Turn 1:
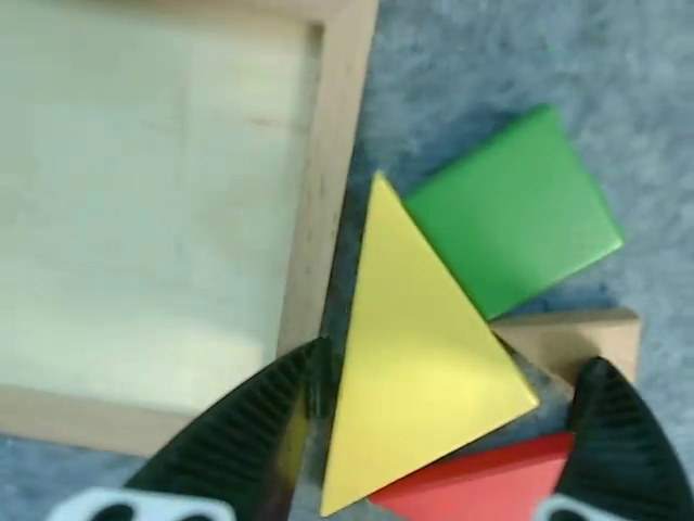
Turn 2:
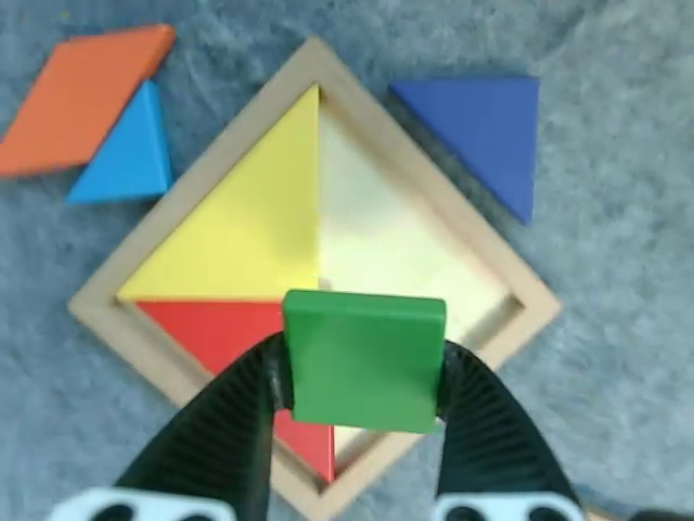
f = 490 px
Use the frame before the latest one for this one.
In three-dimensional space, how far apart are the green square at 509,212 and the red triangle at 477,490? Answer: 7.4 centimetres.
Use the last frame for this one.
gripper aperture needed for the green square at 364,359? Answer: 4.0 centimetres.
